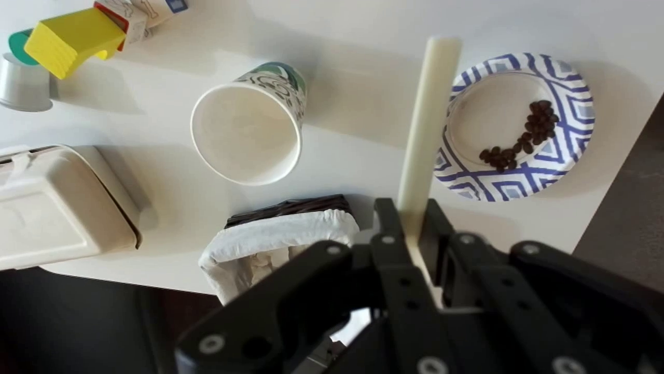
From the camera's viewpoint, the farther of the spot at <538, 237> and the spot at <630, 62> is the spot at <538, 237>.
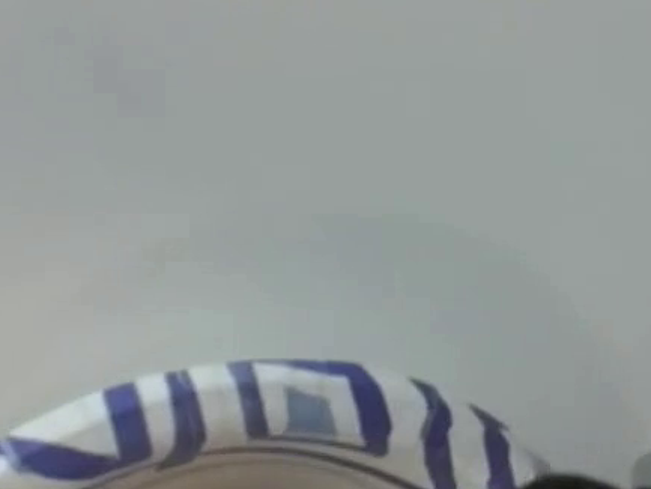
From the camera's viewpoint, the farther of the spot at <96, 2> and the spot at <600, 307> is the spot at <600, 307>.
